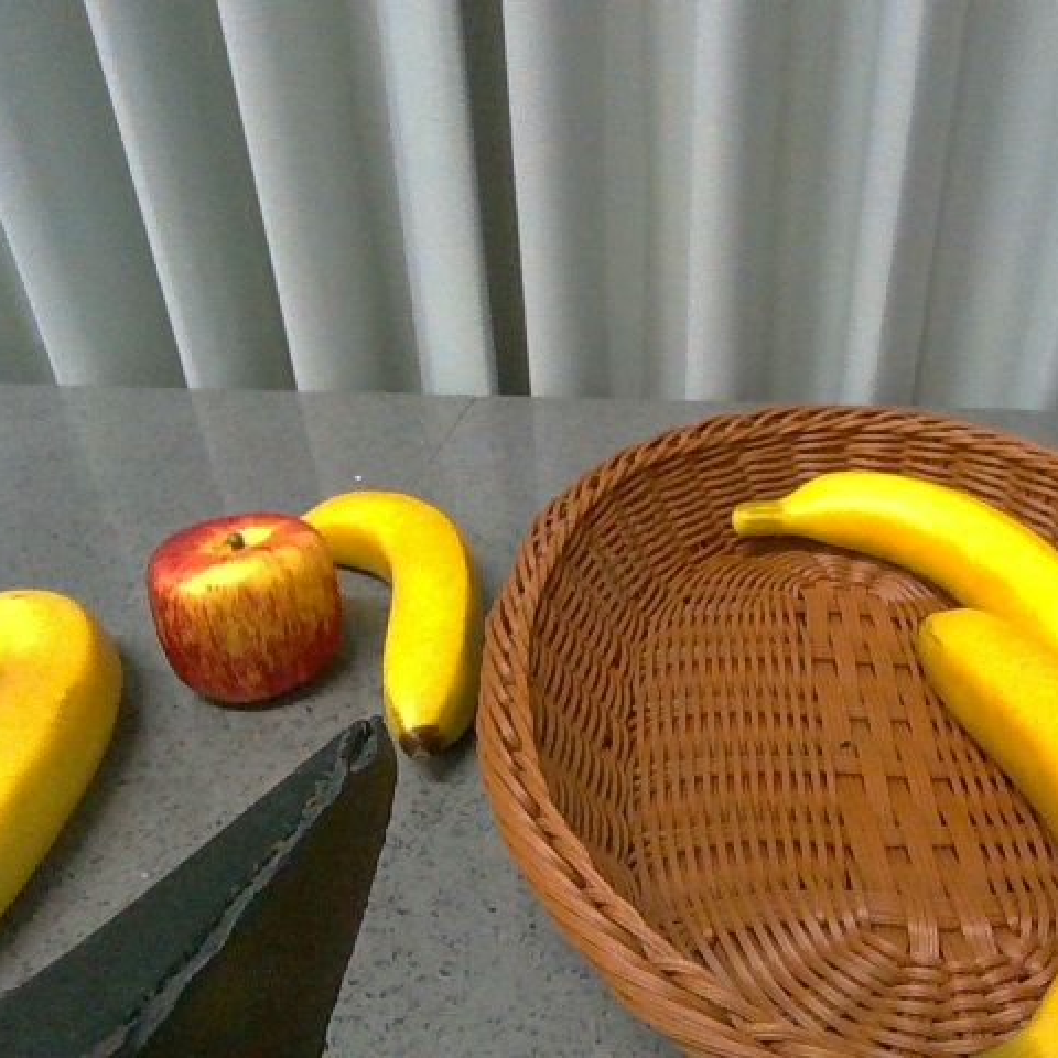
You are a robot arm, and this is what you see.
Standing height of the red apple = 2.3 inches
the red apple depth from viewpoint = 12.7 inches
